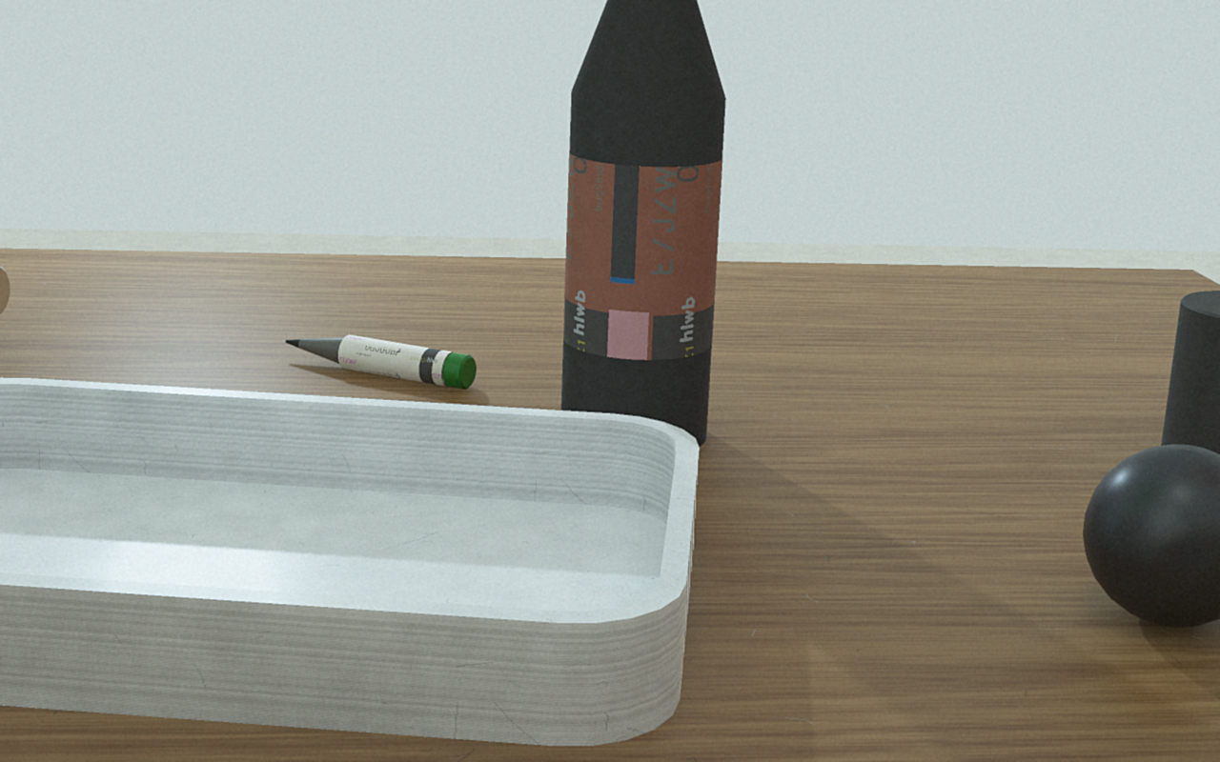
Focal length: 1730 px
How far from the camera would you say the marker seen at <395, 359> is? Round it.
Answer:
76 centimeters.
Has the ball seen at <1159, 534> got more than 100 centimeters of space between it and the camera? True or false?
Answer:
False.
What's the length of the vector from pixel <500, 691> to the marker seen at <395, 359>? Round it.
Answer:
33 centimeters.
Which of these is closer to the viewer: pixel <1210, 495> or pixel <1040, 448>?
Answer:
Pixel <1210, 495>.
Please report the distance between the lens and pixel <289, 703>. Round it.
Answer:
46 centimeters.
In this picture, how far from the camera is pixel <256, 705>? Round it.
Answer:
46 centimeters.
What's the z-distance of pixel <500, 691> from the camera? Round it.
Answer:
45 centimeters.
Can you tell me which is farther away, pixel <837, 253> or pixel <700, 460>?
Answer:
Pixel <837, 253>.
